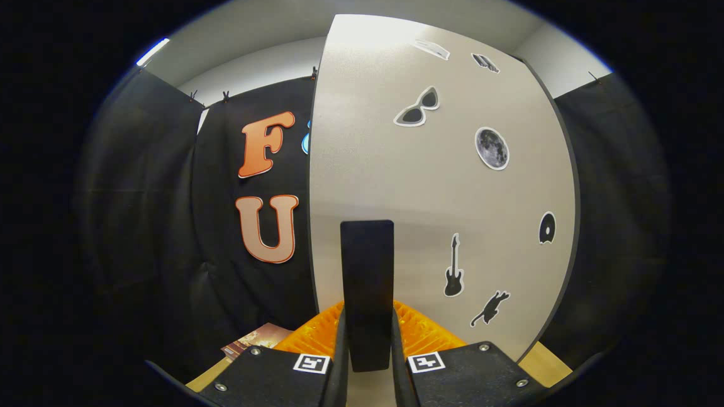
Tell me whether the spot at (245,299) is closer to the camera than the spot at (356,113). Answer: no
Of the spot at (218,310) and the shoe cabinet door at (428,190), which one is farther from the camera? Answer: spot at (218,310)
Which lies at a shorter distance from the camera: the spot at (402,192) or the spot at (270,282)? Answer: spot at (402,192)
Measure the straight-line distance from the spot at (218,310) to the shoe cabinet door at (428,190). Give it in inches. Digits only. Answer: 41.2
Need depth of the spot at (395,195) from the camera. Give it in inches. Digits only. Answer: 6.3
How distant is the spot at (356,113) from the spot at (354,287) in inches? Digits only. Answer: 6.1
